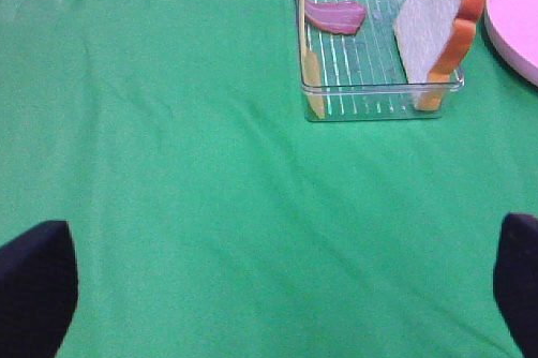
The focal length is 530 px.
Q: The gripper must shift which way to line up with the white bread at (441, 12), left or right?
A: Right.
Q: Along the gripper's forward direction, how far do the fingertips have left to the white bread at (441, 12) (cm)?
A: 31.8 centimetres.
